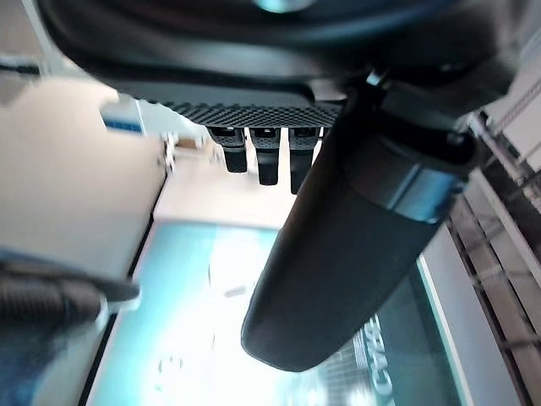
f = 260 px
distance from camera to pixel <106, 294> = 4.5 inches
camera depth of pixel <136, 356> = 39.6 inches
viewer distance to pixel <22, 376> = 3.8 inches
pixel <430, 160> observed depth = 1.8 inches
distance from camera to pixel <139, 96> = 2.6 inches
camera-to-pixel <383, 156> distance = 1.8 inches
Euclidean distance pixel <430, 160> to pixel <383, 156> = 0.3 inches
